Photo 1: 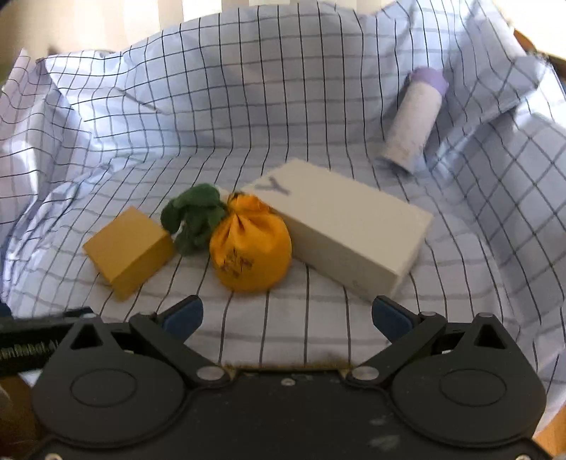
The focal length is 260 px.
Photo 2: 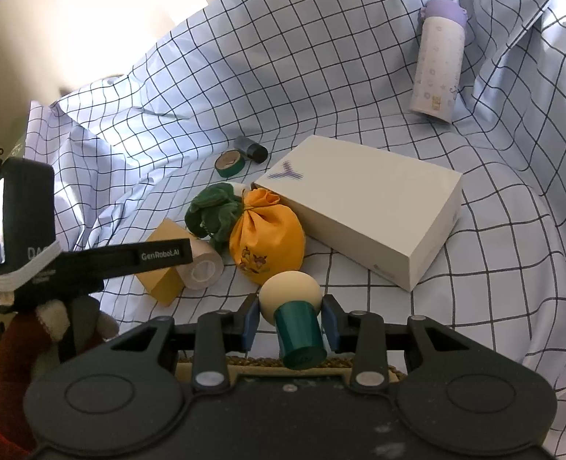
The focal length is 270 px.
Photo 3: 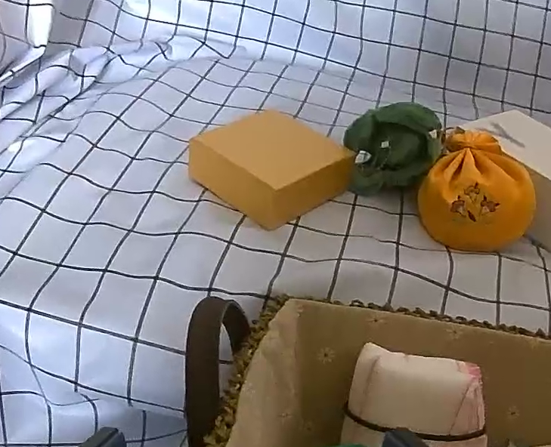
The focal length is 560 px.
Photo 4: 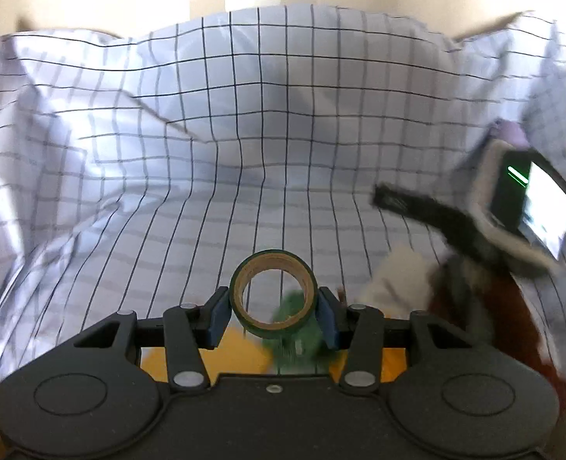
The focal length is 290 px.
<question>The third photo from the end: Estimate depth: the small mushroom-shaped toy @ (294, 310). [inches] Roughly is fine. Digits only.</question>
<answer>5</answer>
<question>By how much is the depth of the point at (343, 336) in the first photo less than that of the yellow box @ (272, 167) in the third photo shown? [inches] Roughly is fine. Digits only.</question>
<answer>7</answer>
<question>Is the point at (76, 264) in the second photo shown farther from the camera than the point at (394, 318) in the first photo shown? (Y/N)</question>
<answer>Y</answer>
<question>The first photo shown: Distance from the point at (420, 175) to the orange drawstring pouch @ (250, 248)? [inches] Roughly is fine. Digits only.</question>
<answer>12</answer>
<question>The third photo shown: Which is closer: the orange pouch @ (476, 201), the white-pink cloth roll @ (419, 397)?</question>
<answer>white-pink cloth roll</answer>
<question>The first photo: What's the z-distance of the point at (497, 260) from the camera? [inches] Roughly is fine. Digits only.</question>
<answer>9</answer>
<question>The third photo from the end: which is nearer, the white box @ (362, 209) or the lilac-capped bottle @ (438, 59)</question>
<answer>white box</answer>
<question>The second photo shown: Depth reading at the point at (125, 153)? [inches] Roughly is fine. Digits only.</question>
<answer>19</answer>
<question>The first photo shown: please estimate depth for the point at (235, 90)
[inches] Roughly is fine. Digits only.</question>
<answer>16</answer>
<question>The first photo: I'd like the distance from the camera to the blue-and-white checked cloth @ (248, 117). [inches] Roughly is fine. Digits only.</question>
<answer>17</answer>
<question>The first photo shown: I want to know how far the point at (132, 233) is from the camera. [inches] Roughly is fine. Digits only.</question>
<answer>10</answer>
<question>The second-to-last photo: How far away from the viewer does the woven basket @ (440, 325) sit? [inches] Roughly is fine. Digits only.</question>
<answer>12</answer>
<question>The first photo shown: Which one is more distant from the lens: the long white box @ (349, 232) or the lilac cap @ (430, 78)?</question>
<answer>lilac cap</answer>
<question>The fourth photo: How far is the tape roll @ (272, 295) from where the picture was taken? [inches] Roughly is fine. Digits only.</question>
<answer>12</answer>
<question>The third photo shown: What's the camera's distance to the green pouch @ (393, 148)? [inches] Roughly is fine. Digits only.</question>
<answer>15</answer>
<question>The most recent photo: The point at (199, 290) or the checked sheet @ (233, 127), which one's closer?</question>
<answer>point at (199, 290)</answer>
